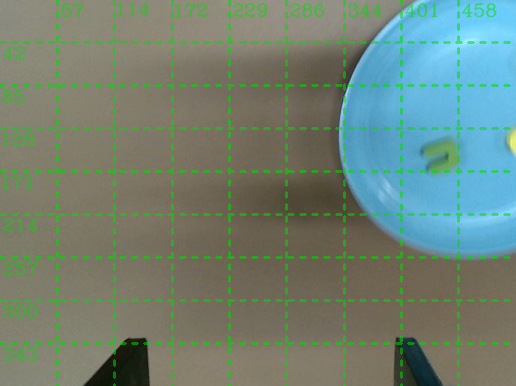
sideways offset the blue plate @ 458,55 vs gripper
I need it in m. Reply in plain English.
My estimate is 0.118 m right.
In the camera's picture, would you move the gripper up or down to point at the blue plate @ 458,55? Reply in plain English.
Up, in the camera frame.
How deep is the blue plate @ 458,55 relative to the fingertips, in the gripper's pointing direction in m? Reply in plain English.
Around 0.132 m to go.
